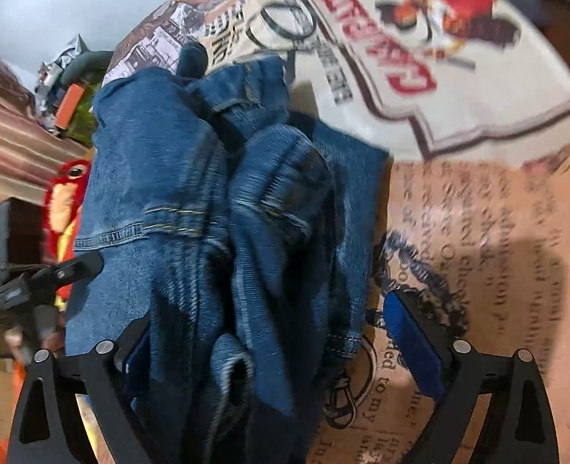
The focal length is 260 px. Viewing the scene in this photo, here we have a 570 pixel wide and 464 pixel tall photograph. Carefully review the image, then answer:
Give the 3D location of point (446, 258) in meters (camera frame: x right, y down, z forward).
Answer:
(0.072, 0.012, 0.097)

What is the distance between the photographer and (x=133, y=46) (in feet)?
1.167

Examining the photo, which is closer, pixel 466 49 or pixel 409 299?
pixel 409 299

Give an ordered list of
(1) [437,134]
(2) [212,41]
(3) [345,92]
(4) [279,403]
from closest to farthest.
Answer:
1. (4) [279,403]
2. (1) [437,134]
3. (3) [345,92]
4. (2) [212,41]

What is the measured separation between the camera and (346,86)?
0.445 feet

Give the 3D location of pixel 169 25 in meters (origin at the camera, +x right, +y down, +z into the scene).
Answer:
(-0.229, -0.406, 0.340)

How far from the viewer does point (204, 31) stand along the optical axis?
322mm

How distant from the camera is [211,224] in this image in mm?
97

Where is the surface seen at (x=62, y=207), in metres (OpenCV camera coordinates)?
(-0.615, -0.063, 0.502)

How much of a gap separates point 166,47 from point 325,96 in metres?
0.402

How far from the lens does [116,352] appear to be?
0.063 m

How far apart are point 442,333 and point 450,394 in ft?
0.093

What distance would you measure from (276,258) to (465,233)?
0.085m

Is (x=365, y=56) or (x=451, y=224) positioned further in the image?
(x=365, y=56)

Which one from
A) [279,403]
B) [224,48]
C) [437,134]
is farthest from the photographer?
[224,48]

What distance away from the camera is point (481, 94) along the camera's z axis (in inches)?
4.06

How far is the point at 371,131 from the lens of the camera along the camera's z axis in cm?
12.5

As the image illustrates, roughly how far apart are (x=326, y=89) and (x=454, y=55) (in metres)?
0.107

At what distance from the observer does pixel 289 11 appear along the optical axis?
0.200 m

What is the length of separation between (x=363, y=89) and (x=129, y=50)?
1.735ft

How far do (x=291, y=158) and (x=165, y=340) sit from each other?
0.278ft

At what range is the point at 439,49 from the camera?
0.128 metres

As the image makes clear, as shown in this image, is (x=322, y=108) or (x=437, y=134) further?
(x=322, y=108)
